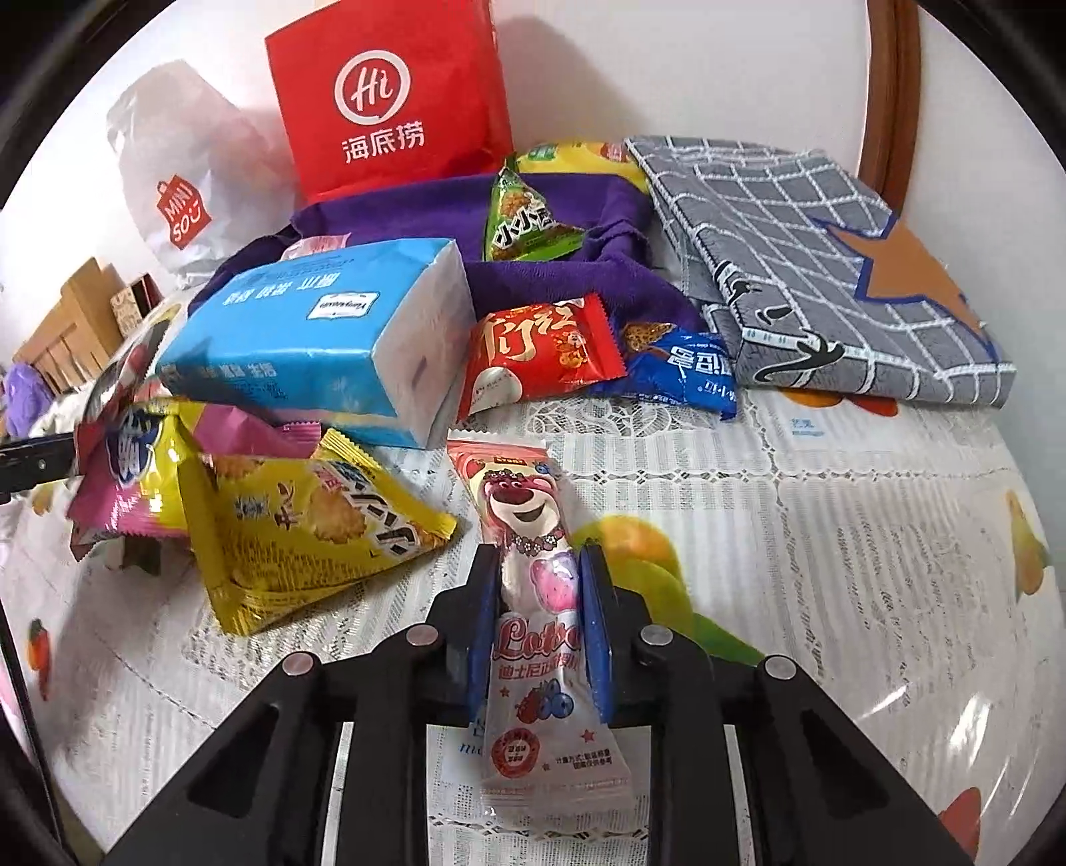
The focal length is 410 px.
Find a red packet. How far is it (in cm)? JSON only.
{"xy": [539, 352], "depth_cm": 15.7}
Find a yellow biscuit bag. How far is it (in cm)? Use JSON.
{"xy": [300, 533], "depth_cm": 9.9}
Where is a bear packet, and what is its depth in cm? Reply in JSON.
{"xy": [533, 533], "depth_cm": 11.6}
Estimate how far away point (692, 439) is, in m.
0.155
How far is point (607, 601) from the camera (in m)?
0.092
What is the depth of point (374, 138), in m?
0.292
